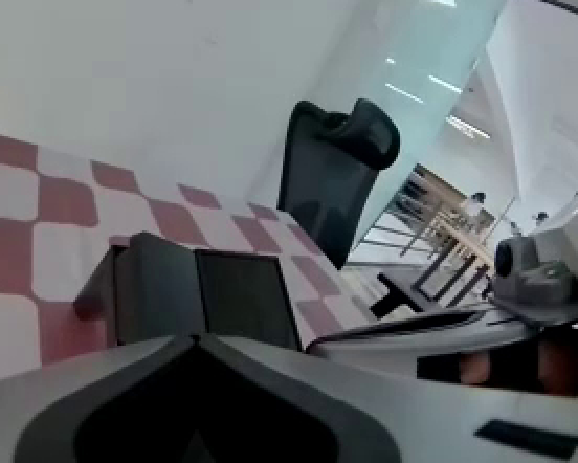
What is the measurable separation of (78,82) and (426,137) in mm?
1918

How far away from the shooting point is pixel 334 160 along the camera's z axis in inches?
40.33

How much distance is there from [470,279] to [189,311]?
143.66 inches

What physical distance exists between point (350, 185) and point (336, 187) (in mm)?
85

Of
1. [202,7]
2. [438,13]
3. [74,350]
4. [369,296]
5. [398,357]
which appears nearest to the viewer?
[398,357]

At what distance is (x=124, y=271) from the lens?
131 mm

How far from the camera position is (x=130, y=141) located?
0.900 meters

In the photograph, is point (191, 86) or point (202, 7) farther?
point (191, 86)

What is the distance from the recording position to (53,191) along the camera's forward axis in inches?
10.50

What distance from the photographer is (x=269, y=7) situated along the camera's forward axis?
2.941 ft

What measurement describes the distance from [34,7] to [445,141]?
13.300 ft

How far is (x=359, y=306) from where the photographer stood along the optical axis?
0.502 metres

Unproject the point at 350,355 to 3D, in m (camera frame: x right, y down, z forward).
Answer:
(0.031, 0.059, 0.156)

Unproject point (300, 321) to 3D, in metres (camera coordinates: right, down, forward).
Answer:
(0.015, 0.104, 0.375)

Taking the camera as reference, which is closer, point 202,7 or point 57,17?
point 57,17

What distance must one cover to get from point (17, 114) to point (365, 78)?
1.375 meters

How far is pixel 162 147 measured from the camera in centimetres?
98.8

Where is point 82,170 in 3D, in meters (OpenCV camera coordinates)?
(-0.253, -0.071, 0.329)

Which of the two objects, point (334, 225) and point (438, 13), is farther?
point (438, 13)

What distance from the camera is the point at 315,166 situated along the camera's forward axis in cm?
97.5

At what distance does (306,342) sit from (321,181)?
72.6 centimetres

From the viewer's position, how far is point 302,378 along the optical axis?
0.273 ft

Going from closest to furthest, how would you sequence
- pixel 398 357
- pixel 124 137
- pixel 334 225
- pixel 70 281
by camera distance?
1. pixel 398 357
2. pixel 70 281
3. pixel 124 137
4. pixel 334 225
